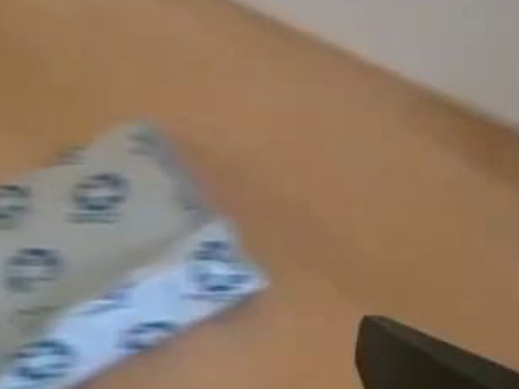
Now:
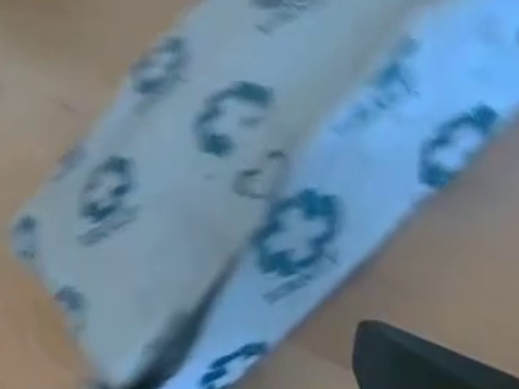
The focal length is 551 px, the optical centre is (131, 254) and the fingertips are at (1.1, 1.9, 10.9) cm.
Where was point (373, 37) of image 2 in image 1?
[117, 265]
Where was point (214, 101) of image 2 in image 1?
[25, 254]
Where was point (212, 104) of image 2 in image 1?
[22, 255]
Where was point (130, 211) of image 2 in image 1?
out of view
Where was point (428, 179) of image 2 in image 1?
[130, 345]
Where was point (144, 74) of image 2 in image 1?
out of view
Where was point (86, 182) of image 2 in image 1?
out of view
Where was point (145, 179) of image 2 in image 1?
out of view
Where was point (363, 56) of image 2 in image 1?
[108, 274]
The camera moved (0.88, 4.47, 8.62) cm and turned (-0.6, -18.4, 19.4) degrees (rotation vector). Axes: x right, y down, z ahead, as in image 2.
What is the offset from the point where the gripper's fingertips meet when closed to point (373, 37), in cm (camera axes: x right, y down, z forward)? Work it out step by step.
In image 1: (117, 265)
Lens distortion: small
Without the rotation = (117, 265) rotated by (0.6, 18.4, -19.4) degrees = (299, 233)
Parallax in y = 233 − 37 = 196 px
Pixels from centre = 233 − 254 = -21 px
Depth = (focal length × move down − pixels from centre × move ahead) ÷ parallax = (551 × 4.47 − (-21) × 8.62) ÷ 196 = (2462.97 − (-181.02)) ÷ 196 = 2643.99 ÷ 196 = 13.5 cm
Right of the camera = (x − centre x) × depth ÷ focal length = (373 − 131) × 13.5 ÷ 551 = 5.9 cm
Down from the camera = (y − centre y) × depth ÷ focal length = (37 − 254) × 13.5 ÷ 551 = -5.3 cm
From the fingertips = (right, down, depth) − fingertips = (5.9, -5.3, 13.5) − (1.1, 1.9, 10.9) = (4.8, -7.2, 2.6) cm
Is that point where the fingertips would close? no
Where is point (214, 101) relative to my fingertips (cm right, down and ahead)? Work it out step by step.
In image 1: (25, 254)
Lens distortion: small
Without the rotation = (25, 254) rotated by (0.6, 18.4, -19.4) degrees = (205, 253)
Parallax in y = 253 − 101 = 152 px
Pixels from centre = 253 − 254 = -1 px
Depth = (focal length × move down − pixels from centre × move ahead) ÷ parallax = (551 × 4.47 − (-1) × 8.62) ÷ 152 = (2462.97 − (-8.62)) ÷ 152 = 2471.59 ÷ 152 = 16.3 cm
Right of the camera = (x − centre x) × depth ÷ focal length = (214 − 131) × 16.3 ÷ 551 = 2.5 cm
Down from the camera = (y − centre y) × depth ÷ focal length = (101 − 254) × 16.3 ÷ 551 = -4.5 cm
From the fingertips = (right, down, depth) − fingertips = (2.5, -4.5, 16.3) − (1.1, 1.9, 10.9) = (1.4, -6.4, 5.4) cm
Is that point where the fingertips would close? no
